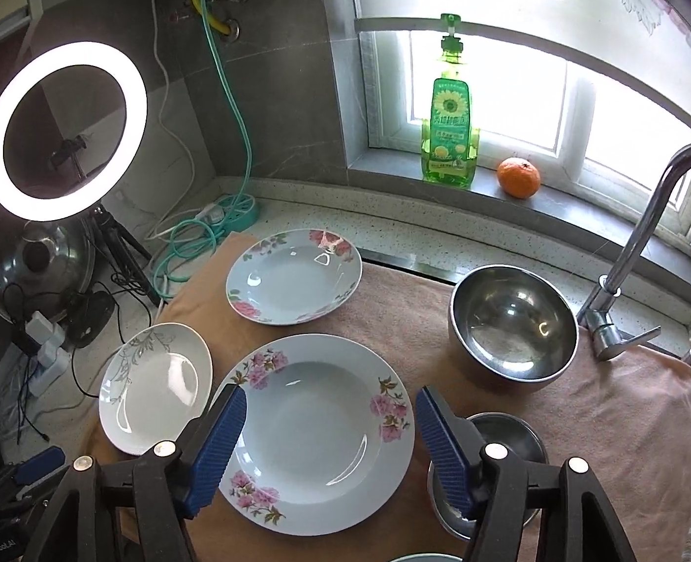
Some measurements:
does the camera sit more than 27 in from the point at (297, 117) No
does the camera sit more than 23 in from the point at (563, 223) No
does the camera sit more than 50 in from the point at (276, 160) No
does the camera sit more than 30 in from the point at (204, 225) No
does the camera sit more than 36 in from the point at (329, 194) No
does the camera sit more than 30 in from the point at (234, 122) No
